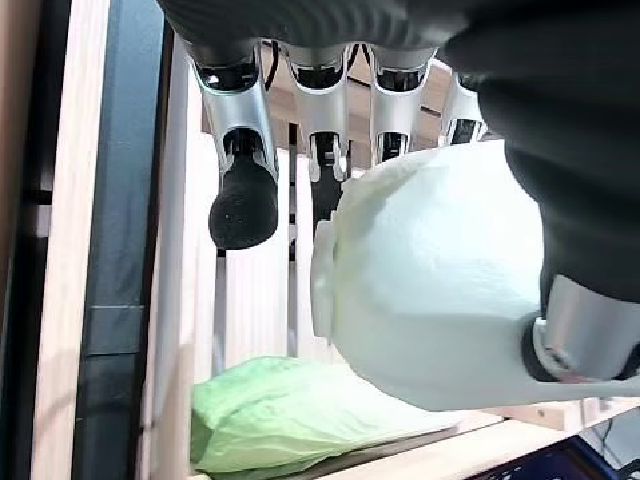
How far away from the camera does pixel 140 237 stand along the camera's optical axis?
26.2cm

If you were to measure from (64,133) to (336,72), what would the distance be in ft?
0.52

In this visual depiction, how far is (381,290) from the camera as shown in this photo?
0.11 m

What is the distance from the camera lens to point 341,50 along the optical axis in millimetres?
119

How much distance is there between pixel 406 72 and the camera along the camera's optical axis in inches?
4.95

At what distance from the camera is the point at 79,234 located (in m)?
0.23

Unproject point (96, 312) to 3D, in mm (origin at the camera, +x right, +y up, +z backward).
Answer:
(-124, -41, -249)

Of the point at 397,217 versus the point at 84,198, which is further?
the point at 84,198

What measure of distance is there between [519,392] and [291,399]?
26.4 cm

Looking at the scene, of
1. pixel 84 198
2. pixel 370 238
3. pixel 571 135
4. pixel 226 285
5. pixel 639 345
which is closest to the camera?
pixel 571 135

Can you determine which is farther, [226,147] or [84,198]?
[84,198]

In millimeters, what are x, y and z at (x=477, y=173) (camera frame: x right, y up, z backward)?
(47, 20, -122)

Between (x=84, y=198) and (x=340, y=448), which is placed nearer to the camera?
(x=84, y=198)

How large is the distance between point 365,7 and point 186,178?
21.0cm

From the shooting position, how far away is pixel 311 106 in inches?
5.75

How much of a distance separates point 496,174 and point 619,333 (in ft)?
0.20

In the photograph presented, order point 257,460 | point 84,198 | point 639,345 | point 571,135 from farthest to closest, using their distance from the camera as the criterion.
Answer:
point 257,460 > point 84,198 > point 639,345 > point 571,135

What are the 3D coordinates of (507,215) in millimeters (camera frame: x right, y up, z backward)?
(52, 7, -114)

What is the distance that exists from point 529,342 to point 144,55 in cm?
25.7

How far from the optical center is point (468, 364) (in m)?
0.11

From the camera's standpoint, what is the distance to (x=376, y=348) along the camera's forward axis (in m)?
0.11

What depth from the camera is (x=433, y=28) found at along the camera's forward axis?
0.201 ft

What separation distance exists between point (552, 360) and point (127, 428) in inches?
9.82
